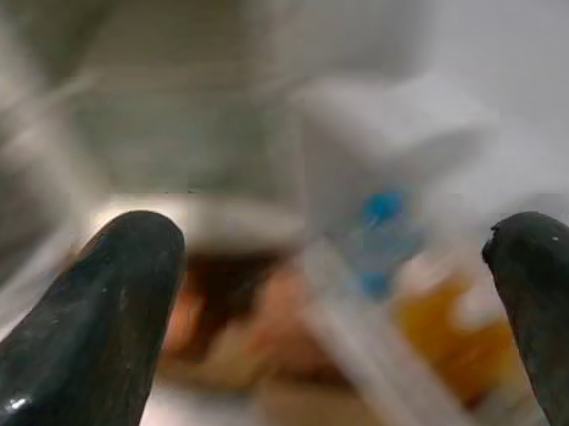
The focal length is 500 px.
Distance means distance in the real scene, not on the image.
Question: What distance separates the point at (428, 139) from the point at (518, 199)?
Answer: 0.071 m.

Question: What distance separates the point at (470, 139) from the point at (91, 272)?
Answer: 0.264 m.

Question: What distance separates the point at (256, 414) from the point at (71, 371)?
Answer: 0.822 m.

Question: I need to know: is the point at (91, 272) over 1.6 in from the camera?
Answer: Yes.

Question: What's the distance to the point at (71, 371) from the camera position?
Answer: 0.059 m.

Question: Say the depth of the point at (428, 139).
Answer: 0.316 m.

